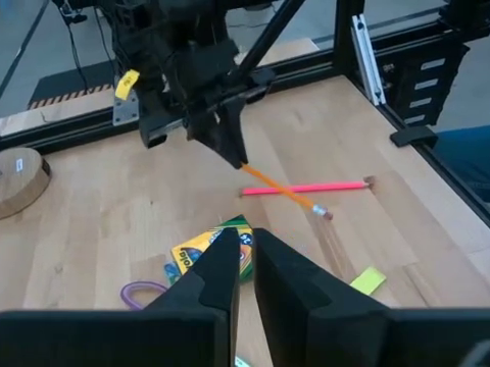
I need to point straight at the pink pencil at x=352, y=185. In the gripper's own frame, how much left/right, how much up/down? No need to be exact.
Move the gripper 17 centimetres right and 9 centimetres down.
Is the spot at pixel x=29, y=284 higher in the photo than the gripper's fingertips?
No.
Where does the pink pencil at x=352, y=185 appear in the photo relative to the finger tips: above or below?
In the photo, the pink pencil at x=352, y=185 is above the finger tips.
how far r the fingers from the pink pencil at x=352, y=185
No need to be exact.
37 centimetres away.
